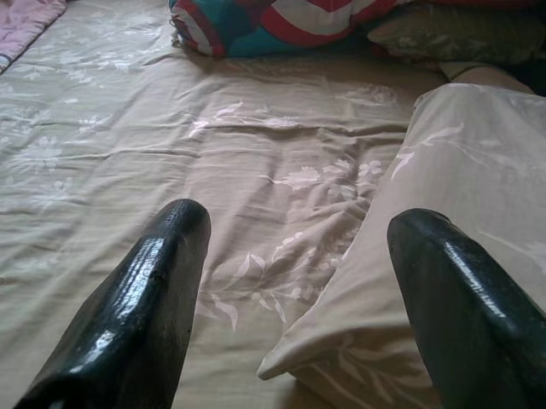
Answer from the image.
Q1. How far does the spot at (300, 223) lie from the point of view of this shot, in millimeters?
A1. 500 mm

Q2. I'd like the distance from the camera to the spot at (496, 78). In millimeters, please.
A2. 752 mm

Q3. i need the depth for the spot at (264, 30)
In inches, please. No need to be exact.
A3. 30 in

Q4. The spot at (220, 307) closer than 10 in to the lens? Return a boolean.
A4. false

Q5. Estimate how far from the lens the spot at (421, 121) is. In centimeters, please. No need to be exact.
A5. 59 cm

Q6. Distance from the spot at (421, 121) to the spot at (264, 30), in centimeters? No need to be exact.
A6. 41 cm

